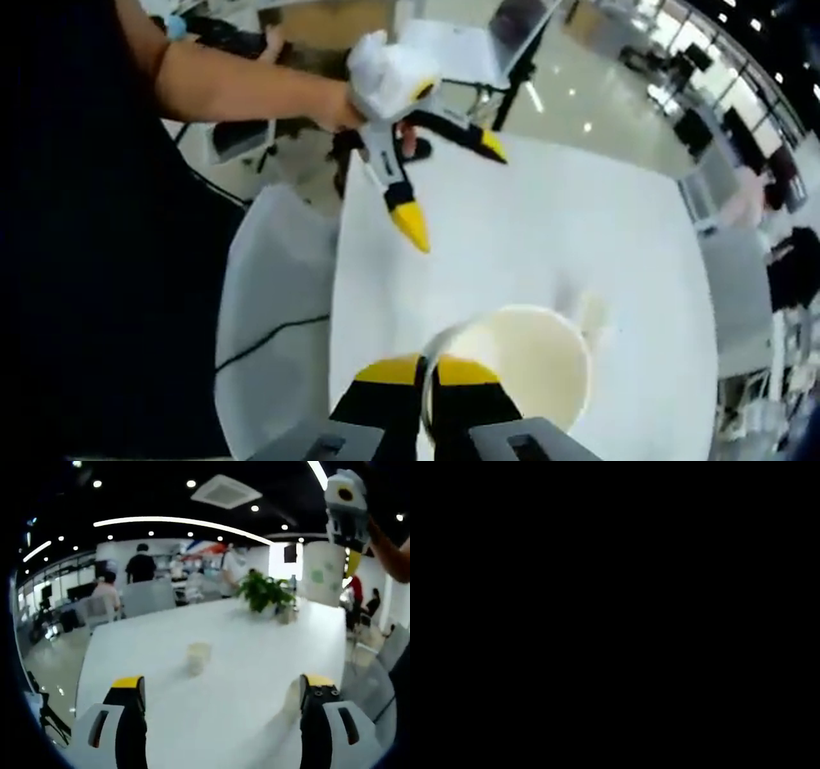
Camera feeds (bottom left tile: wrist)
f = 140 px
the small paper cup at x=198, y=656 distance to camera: 37.4 cm.
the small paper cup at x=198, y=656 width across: 6.9 cm.
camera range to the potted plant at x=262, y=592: 74.1 cm.
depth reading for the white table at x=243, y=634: 67.4 cm.
